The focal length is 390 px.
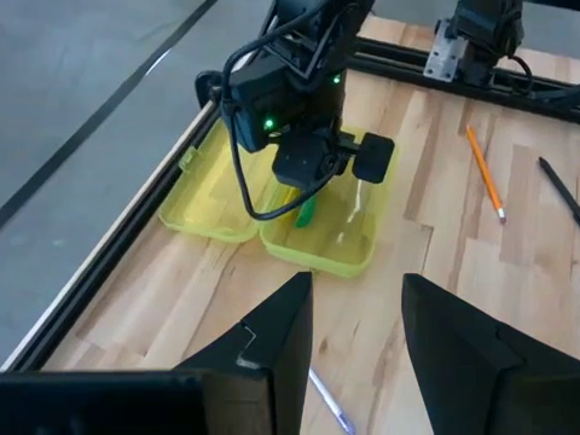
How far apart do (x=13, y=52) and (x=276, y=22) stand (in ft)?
8.17

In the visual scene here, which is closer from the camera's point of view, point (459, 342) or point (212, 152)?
point (459, 342)

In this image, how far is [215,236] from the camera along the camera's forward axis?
1.686ft

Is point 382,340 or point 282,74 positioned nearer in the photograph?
point 282,74

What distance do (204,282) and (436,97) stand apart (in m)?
0.48

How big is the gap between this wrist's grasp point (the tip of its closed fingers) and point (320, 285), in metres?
0.37

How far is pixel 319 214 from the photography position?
1.730 ft

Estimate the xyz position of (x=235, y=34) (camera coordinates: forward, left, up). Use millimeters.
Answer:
(2230, 305, 1028)

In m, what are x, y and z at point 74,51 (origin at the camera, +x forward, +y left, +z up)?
(2.220, 1.167, 0.903)

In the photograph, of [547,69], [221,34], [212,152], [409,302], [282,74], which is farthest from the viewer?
[221,34]

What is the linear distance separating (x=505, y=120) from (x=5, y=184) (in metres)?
1.90

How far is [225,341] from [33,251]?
1.75 metres

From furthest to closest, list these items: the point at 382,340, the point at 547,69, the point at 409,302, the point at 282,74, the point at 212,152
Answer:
the point at 547,69, the point at 212,152, the point at 382,340, the point at 282,74, the point at 409,302

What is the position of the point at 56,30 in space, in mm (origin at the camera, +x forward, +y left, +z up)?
(2335, 1326, 1063)

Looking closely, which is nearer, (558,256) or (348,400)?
(348,400)

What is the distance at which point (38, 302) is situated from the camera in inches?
55.81

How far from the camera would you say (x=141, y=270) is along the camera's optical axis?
1.637ft

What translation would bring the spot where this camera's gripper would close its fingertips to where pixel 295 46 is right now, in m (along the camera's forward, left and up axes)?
(0.236, 0.014, 0.170)

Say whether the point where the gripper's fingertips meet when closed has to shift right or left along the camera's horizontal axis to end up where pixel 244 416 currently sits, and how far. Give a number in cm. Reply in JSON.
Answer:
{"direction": "left", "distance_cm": 2.4}

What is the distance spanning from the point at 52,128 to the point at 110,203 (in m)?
0.58

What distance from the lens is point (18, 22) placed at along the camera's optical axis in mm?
2398

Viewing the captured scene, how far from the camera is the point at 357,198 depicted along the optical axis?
0.54m

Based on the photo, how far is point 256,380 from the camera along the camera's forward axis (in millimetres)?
52

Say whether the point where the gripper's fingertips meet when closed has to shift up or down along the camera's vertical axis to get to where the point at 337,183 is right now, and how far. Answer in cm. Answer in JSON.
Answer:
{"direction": "up", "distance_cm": 6.9}

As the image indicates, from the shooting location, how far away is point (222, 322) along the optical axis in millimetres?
454

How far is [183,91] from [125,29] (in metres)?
0.69

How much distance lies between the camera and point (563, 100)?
0.58m
